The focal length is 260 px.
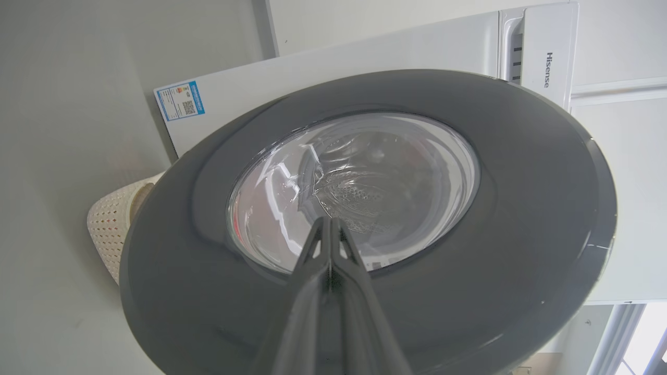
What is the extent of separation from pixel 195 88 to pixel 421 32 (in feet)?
1.408

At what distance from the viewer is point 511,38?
36.5 cm

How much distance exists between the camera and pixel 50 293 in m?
0.346

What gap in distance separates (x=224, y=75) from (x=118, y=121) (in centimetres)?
22.8

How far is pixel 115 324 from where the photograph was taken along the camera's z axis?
425 millimetres

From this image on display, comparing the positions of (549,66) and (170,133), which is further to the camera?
(170,133)

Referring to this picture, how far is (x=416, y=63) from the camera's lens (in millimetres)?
419

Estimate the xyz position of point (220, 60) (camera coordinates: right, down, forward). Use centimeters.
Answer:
(-37.5, -41.3, 84.4)

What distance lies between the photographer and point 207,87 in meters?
0.497

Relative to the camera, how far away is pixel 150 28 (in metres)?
0.585

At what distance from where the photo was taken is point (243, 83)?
1.586ft

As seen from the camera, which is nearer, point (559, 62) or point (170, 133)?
point (559, 62)

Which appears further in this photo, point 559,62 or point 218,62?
point 218,62

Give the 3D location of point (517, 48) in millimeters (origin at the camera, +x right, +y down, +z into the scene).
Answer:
(274, -201, 368)

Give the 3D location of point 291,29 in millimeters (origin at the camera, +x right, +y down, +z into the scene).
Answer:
(-150, -560, 918)

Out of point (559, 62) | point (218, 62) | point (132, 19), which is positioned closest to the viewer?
point (559, 62)

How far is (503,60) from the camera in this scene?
1.245 ft

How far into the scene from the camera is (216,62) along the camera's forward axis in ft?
2.690

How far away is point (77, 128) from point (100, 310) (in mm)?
307

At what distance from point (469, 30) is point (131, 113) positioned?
64.4 cm

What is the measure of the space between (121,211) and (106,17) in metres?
0.409

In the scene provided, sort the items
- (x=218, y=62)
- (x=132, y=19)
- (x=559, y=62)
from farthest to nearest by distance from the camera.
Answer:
(x=218, y=62)
(x=132, y=19)
(x=559, y=62)

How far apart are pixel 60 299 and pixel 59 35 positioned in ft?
1.395
